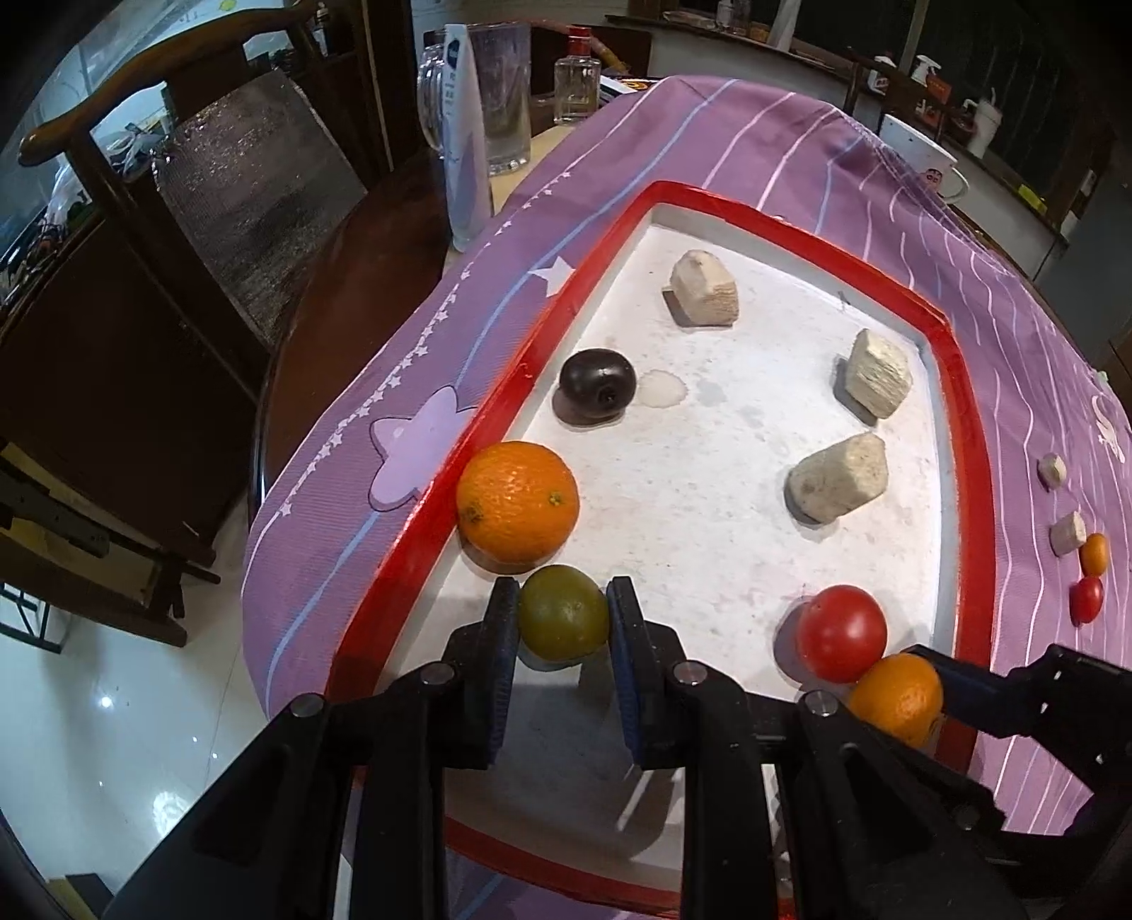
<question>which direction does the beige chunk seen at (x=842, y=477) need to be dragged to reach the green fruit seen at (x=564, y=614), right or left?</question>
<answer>left</answer>
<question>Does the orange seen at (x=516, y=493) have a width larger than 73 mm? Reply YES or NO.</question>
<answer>NO</answer>
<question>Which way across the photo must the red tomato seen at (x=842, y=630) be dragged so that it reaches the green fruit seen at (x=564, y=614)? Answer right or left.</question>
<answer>left</answer>
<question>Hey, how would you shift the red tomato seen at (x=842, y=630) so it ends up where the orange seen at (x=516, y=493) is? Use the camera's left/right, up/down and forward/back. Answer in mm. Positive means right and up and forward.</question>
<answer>[-94, +40, +10]</answer>
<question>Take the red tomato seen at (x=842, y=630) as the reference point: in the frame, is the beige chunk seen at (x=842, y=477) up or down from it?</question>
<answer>up</answer>
